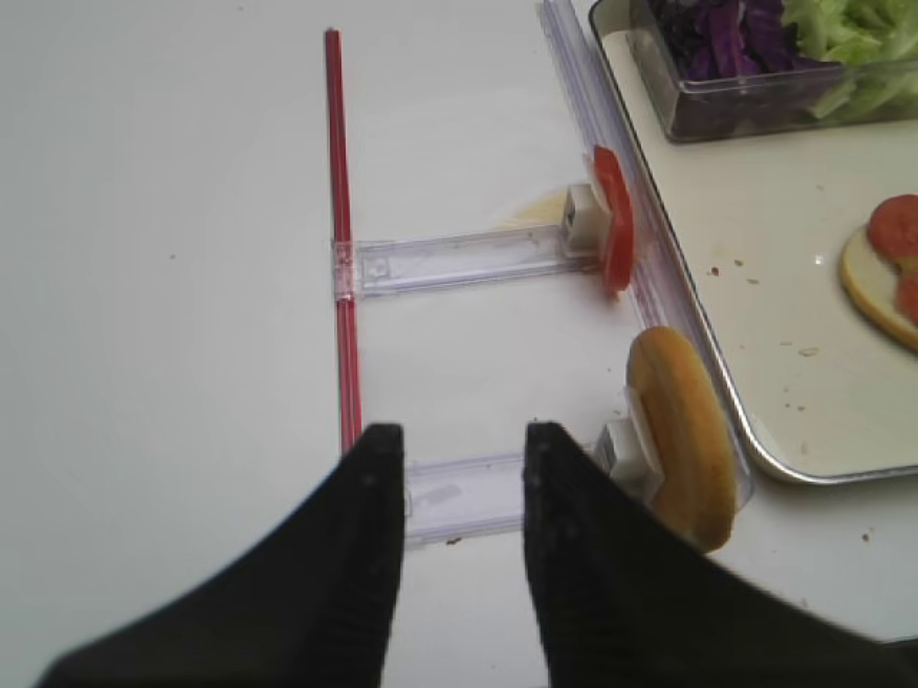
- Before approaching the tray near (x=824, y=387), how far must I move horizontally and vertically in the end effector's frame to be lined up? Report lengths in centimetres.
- Move 17.4 centimetres right and 8.6 centimetres down.
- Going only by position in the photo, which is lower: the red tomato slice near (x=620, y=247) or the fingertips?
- In the photo, the fingertips appear lower than the red tomato slice near (x=620, y=247).
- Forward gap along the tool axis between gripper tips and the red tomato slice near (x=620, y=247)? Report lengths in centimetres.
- Something like 22.5 centimetres.
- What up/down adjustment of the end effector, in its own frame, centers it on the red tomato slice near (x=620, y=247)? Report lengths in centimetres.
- Move 2.5 centimetres down.
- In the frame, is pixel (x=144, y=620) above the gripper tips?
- No.
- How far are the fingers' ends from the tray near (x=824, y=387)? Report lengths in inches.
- The tray near (x=824, y=387) is 10.8 inches away.
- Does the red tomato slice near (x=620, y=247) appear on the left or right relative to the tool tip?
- From what I can see, right.
